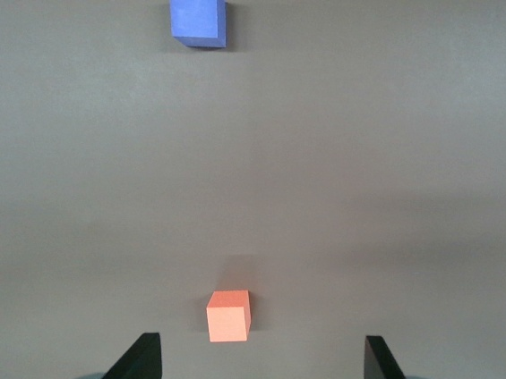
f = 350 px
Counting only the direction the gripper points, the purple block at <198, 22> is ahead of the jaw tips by 31.3 cm.
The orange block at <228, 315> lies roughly 41.3 cm from the fingertips.
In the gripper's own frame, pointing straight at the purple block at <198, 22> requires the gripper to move up.
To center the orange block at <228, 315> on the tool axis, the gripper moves 8.2 cm left and 14.6 cm down.
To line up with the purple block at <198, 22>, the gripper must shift left.
